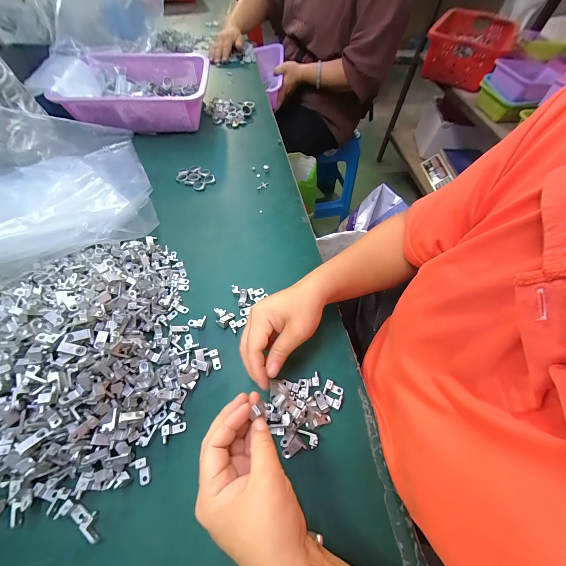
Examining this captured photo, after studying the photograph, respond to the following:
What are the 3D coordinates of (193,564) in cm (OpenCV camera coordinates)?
(-8.0, 25.3, 22.3)

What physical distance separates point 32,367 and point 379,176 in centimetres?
165.2

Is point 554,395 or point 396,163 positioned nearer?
point 554,395

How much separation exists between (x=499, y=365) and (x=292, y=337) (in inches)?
6.46

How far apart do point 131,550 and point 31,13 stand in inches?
45.36

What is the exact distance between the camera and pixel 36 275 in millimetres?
321

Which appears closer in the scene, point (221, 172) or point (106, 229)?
point (106, 229)

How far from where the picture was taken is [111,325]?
0.288 m

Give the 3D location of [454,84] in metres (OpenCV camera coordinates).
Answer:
(0.618, -0.715, 0.911)

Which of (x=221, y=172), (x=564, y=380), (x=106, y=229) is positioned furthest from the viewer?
(x=221, y=172)

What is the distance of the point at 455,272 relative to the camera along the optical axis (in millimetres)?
206

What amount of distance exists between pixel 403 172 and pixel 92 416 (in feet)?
5.423

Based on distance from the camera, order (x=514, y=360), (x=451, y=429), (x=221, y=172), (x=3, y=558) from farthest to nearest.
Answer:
1. (x=221, y=172)
2. (x=3, y=558)
3. (x=451, y=429)
4. (x=514, y=360)

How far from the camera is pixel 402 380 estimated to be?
0.246 m

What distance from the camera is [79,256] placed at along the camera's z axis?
1.171 feet

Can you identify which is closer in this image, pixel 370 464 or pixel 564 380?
pixel 564 380

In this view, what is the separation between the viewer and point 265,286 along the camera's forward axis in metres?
0.378

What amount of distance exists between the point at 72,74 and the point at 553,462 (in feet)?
2.949

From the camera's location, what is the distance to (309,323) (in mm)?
261

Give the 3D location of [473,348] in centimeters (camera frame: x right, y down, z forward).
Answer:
(14.5, 5.0, 19.0)

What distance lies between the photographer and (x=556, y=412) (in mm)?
138

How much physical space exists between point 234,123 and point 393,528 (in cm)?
73.9

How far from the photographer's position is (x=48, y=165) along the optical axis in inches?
16.73
